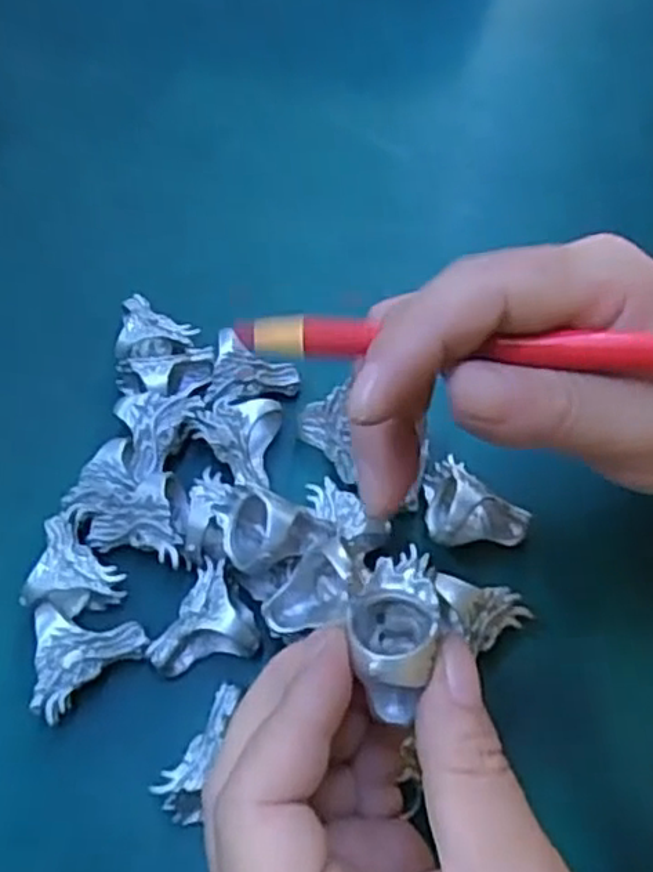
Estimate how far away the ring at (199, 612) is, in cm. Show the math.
Edge pixels: (223, 562), (154, 668)
Real size ≈ 4.3 cm
Size in the image = sqrt((223 - 154)^2 + (668 - 562)^2) = 126 px
Focal length ≈ 820 px
Distance from the camera = focal length * real size / size in the image = 820 * 4.3 / 126 = 28.0 cm
